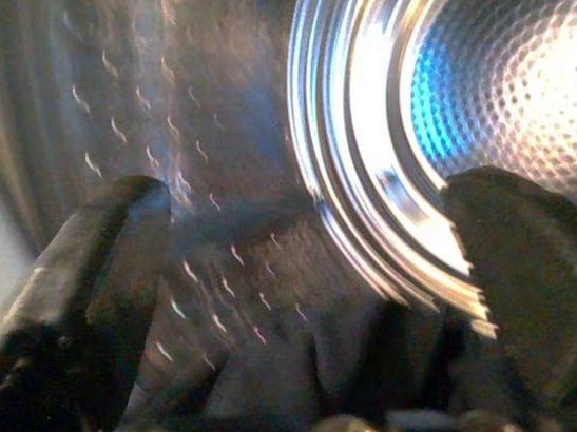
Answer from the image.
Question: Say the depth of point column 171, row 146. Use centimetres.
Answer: Approximately 42.4 centimetres.

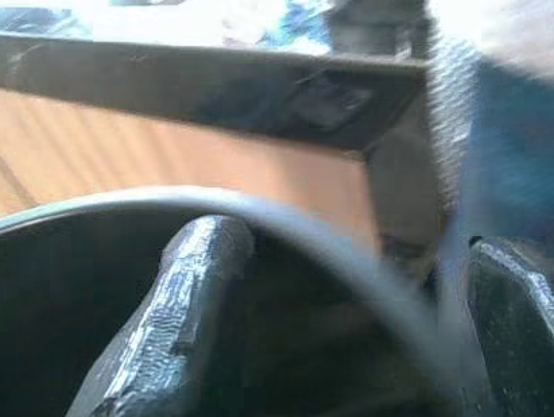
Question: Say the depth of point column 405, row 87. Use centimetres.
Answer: Approximately 39.1 centimetres.

